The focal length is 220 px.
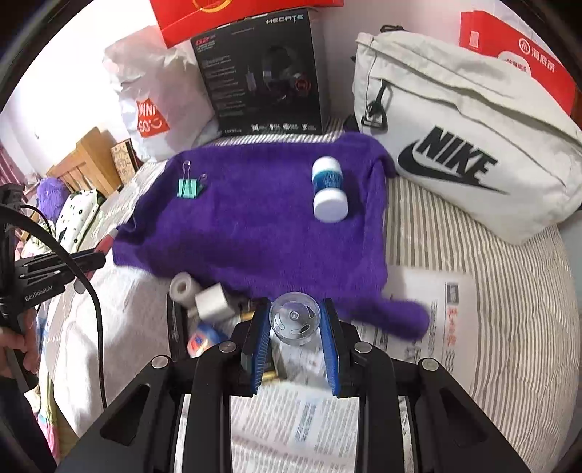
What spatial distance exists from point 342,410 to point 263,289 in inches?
4.73

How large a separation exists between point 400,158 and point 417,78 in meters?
0.108

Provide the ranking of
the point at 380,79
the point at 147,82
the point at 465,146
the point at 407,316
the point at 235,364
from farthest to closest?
the point at 147,82
the point at 380,79
the point at 465,146
the point at 407,316
the point at 235,364

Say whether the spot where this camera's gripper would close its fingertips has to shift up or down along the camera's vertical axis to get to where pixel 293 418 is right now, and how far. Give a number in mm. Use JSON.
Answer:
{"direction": "down", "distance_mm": 99}

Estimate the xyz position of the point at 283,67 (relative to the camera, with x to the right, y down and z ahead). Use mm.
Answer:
(-20, -279, 265)

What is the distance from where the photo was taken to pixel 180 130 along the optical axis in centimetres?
34.9

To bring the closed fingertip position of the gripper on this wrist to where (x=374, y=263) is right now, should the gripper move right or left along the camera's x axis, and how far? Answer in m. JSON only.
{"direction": "right", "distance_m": 0.062}

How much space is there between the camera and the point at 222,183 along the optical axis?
31.0 centimetres

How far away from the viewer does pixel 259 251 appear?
233 millimetres

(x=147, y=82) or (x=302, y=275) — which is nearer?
(x=302, y=275)

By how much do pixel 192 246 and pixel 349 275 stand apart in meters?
0.185

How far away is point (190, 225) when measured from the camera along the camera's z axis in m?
0.273

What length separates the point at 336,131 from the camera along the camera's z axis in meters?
0.367

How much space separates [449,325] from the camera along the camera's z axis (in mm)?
157

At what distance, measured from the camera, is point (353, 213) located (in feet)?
0.792

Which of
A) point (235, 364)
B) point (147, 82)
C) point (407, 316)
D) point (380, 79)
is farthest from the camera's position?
point (147, 82)

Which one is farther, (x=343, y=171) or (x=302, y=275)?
(x=343, y=171)

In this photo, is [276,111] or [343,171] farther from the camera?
[276,111]

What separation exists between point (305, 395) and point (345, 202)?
0.592 feet

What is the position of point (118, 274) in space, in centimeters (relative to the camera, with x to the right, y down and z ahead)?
(-26.2, 4.0, 25.3)

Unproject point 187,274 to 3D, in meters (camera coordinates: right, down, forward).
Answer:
(-0.106, 0.026, 0.199)

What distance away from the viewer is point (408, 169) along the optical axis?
0.801 ft

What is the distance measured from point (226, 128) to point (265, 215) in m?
0.266

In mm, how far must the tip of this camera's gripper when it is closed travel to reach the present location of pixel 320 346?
69

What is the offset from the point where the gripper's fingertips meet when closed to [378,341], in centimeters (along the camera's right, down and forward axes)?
(6.8, 4.2, 3.9)

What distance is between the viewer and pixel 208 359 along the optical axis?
6.6 centimetres

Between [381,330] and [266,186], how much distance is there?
22.4cm
